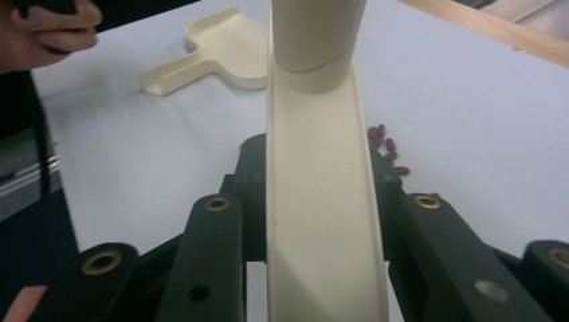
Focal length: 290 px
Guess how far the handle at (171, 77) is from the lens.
0.323 m
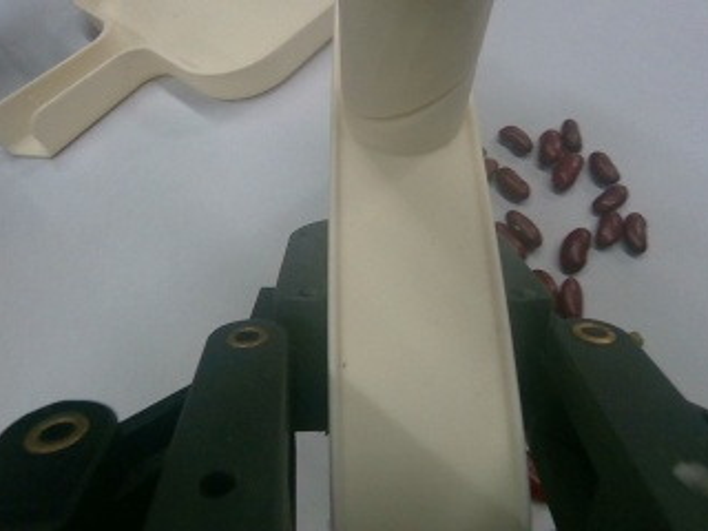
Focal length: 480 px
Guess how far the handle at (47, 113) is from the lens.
0.226 m
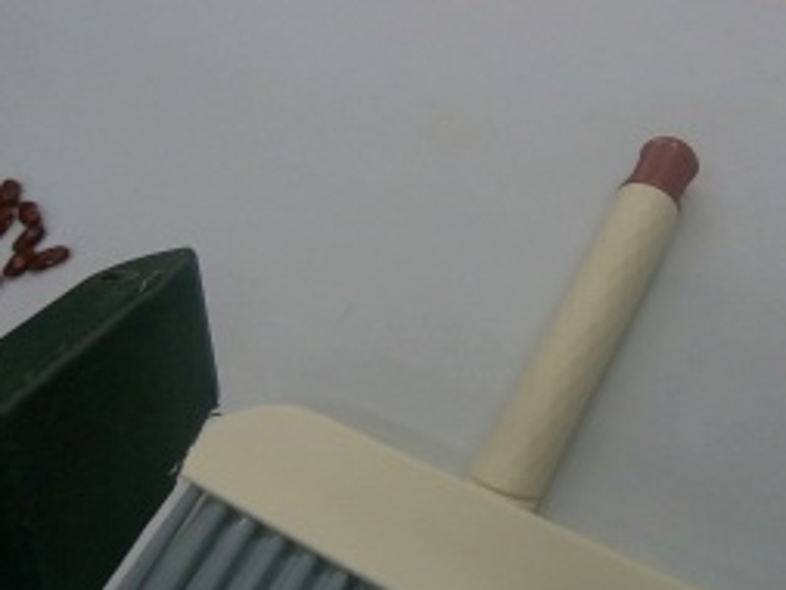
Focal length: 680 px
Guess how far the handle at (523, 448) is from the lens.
0.192 m
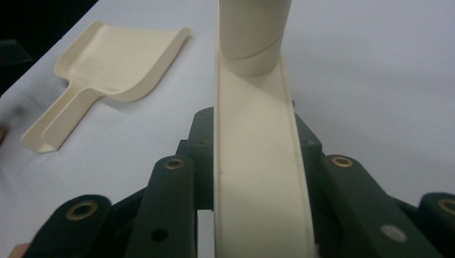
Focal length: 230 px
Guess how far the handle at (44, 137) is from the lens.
0.225 m
